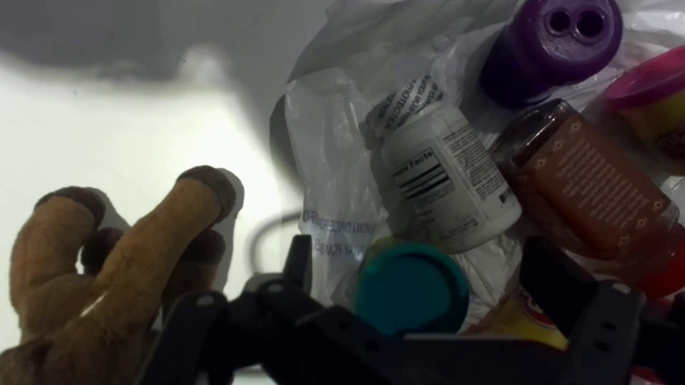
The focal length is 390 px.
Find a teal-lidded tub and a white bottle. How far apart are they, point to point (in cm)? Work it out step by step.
Teal-lidded tub: pixel (412, 288), depth ≈ 17.6 cm
White bottle: pixel (454, 182), depth ≈ 18.1 cm
Difference in the image plane ≈ 5.2 cm
Depth difference = 18.1 - 17.6 = 0.5 cm
Distance = sqrt(difference in the image plane^2 + depth difference^2) = sqrt(5.2^2 + 0.5^2) = 5.2 cm
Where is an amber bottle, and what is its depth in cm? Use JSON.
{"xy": [593, 182], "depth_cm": 18.7}
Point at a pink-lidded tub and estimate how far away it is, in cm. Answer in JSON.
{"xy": [649, 101], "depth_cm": 19.4}
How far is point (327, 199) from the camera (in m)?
0.191
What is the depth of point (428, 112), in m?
0.188
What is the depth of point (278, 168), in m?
0.230
